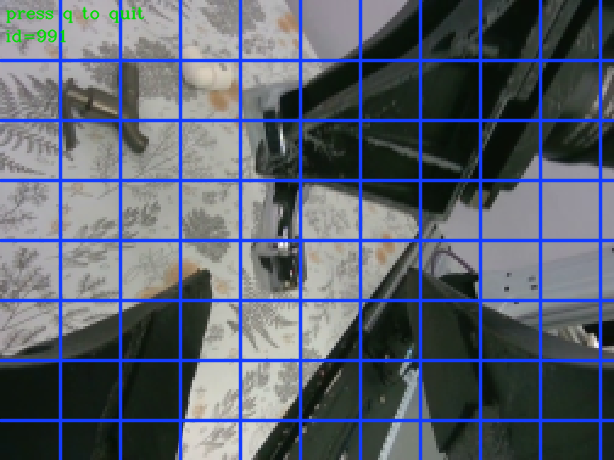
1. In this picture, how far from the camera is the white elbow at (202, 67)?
About 45cm
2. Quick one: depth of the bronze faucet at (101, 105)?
About 35cm
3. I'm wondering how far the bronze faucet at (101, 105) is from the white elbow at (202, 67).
About 15cm
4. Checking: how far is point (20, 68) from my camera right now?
About 33cm
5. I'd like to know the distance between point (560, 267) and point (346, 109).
About 41cm
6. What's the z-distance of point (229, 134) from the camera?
About 49cm
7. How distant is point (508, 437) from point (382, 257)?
About 57cm
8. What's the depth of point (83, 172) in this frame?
About 34cm
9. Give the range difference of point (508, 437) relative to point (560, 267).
About -36cm
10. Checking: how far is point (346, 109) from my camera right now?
About 14cm
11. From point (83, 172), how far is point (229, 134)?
About 19cm
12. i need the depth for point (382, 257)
About 63cm
